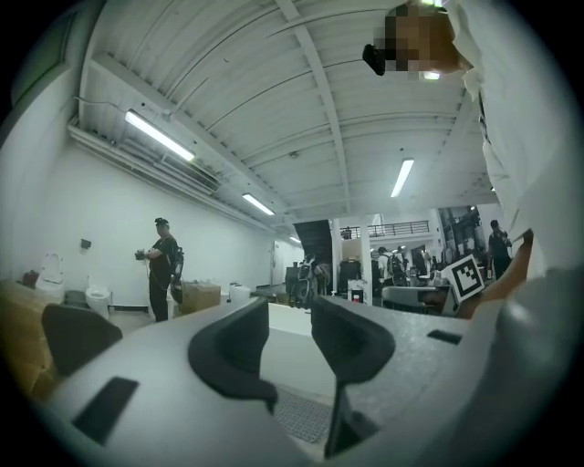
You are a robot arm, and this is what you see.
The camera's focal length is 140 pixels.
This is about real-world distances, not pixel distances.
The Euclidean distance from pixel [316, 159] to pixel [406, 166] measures 1.50 meters.
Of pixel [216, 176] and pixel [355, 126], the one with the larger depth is pixel [216, 176].
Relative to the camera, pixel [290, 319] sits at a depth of 1.35 meters.
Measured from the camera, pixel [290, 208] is 3.72 meters away.
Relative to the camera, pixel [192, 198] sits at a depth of 2.88 meters.
